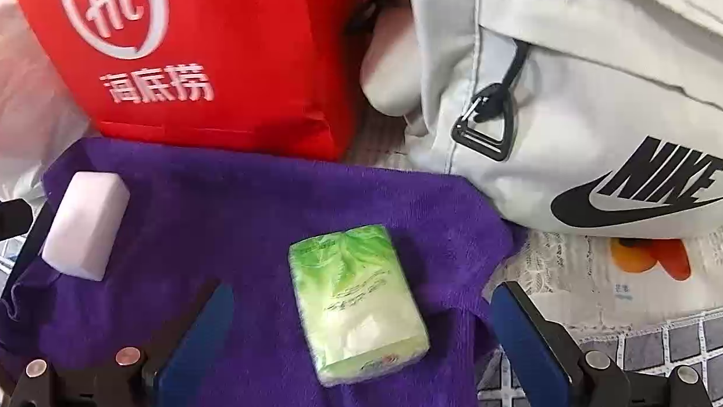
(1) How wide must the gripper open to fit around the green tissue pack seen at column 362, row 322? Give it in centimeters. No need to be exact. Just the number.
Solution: 6
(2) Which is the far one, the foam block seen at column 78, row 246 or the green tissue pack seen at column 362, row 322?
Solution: foam block
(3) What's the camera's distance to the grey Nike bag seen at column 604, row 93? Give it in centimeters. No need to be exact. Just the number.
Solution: 14
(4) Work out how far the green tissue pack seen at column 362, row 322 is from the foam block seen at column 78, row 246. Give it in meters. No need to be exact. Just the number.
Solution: 0.20
